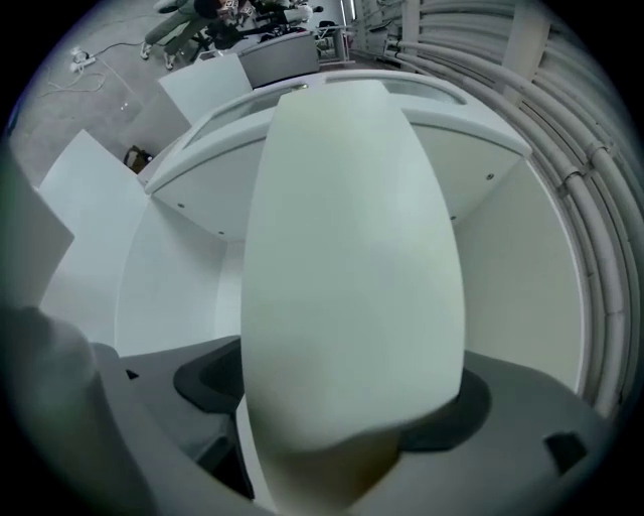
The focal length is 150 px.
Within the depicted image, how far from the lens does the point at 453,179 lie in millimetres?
184

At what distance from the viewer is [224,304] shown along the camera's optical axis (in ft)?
1.127

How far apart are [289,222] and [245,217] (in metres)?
0.299

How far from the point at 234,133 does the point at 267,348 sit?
0.218m

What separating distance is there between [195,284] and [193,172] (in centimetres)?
25.2

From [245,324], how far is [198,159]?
0.793 ft

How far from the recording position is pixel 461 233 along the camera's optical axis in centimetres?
27.7

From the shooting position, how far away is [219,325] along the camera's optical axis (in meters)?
0.328

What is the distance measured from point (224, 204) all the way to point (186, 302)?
0.772 feet

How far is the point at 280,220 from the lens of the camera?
0.060 meters

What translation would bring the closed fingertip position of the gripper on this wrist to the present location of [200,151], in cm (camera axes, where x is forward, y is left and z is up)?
(4.0, 15.6, 19.5)

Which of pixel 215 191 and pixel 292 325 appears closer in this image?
pixel 292 325

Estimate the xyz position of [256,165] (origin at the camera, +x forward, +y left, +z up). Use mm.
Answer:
(184, 93, 128)

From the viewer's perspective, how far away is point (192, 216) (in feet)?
0.918

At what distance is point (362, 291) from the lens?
0.168ft

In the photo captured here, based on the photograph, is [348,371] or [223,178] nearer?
[348,371]

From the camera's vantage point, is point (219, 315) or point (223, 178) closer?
point (223, 178)

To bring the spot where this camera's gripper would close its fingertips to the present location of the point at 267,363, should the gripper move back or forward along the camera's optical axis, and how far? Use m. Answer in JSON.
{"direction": "back", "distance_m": 0.057}

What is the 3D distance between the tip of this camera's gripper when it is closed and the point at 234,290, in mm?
328

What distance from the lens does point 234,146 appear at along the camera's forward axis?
5.95 inches

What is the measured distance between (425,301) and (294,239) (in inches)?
2.12

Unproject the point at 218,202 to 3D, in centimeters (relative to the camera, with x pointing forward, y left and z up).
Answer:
(25.2, 20.0, 10.7)

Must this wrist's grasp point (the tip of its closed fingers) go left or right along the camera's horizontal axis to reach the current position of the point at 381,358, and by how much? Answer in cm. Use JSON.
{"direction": "right", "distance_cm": 2.7}

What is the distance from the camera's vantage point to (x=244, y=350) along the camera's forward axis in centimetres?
5.1

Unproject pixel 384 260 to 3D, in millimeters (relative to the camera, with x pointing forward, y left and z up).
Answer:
(53, -23, -1)

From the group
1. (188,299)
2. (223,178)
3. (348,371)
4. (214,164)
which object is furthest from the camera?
(188,299)

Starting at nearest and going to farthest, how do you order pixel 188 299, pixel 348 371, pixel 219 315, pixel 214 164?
pixel 348 371 → pixel 214 164 → pixel 188 299 → pixel 219 315
